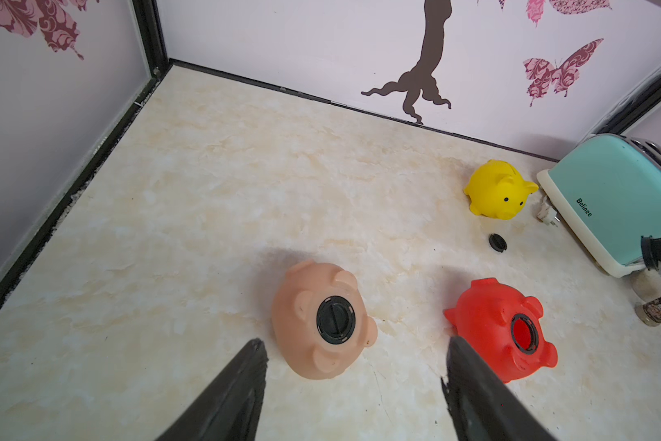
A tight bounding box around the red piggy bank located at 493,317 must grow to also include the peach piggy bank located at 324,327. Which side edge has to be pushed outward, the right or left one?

Left.

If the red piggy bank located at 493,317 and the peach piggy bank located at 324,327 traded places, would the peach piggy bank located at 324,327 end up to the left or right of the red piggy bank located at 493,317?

Right.

